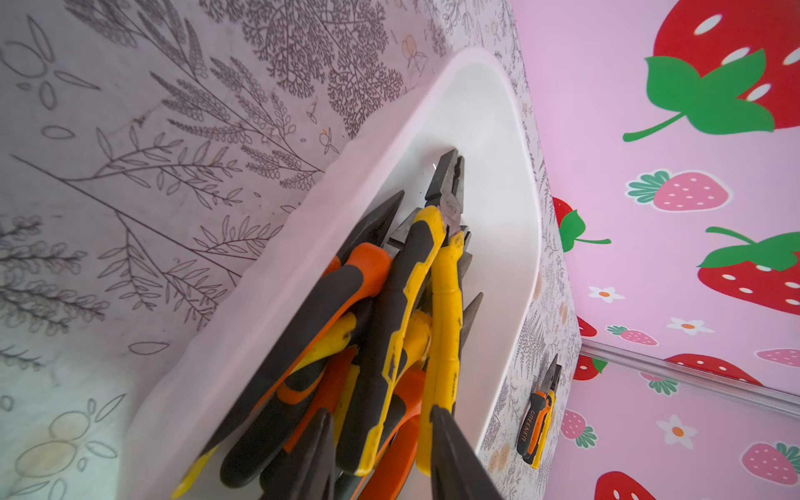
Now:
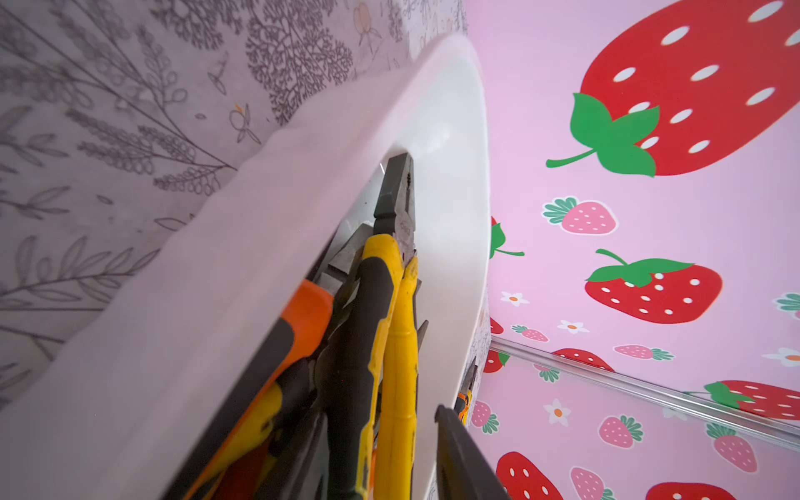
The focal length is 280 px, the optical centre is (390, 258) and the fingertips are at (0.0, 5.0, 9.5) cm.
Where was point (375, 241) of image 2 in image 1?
[422, 212]
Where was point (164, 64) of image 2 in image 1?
[284, 111]
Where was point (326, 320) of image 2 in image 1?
[386, 272]
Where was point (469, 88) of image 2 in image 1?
[493, 83]
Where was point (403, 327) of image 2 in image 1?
[448, 285]
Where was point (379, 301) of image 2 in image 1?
[419, 249]
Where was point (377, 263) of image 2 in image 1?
[421, 224]
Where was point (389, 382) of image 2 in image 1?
[436, 332]
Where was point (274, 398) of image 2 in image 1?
[350, 319]
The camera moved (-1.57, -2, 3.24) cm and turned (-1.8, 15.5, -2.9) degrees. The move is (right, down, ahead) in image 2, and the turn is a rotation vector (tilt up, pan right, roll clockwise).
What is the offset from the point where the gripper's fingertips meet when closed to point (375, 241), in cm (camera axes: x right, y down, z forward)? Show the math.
Match in image 1: (422, 212)
Lens distortion: small
With the camera's turn undone = (422, 212) rotated by (1.8, -15.5, 2.9) degrees = (348, 202)
Disparity in y = 202 - 241 = -39 px
Pixels from centre = 202 - 258 = -56 px
Depth = (focal length · move down - pixels from centre · move ahead) / disparity = (280 · (-2) - (-56) · 3.24) / (-39) = (-560 - (-181.44)) / (-39) = -378.56 / (-39) = 9.7 cm
Right of the camera = (x - centre x) · depth / focal length = (375 - 390) · 9.7 / 280 = -0.5 cm
Down from the camera = (y - centre y) · depth / focal length = (241 - 258) · 9.7 / 280 = -0.6 cm
From the fingertips = (right, down, depth) - fingertips = (-0.5, -0.6, 9.7) - (0.0, 5.0, 9.5) = (-0.5, -5.6, 0.2) cm
If I closed now, would that point be between the fingertips? no
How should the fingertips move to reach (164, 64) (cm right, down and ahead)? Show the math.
Match in image 1: (284, 111)
Lens distortion: small
With the camera's turn undone = (284, 111) rotated by (1.8, -15.5, 2.9) degrees = (191, 67)
Disparity in x = 191 - 164 = 27 px
Pixels from centre = 191 - 390 = -199 px
Depth = (focal length · move right - pixels from centre · move ahead) / disparity = (280 · (-1.57) - (-199) · 3.24) / 27 = (-439.6 - (-644.76)) / 27 = 205.16 / 27 = 7.6 cm
Right of the camera ≈ -6.1 cm
Down from the camera ≈ -5.0 cm
From the fingertips = (right, down, depth) - fingertips = (-6.1, -5.0, 7.6) - (0.0, 5.0, 9.5) = (-6.1, -10.0, -1.9) cm
If I closed now, would that point be between the fingertips? no
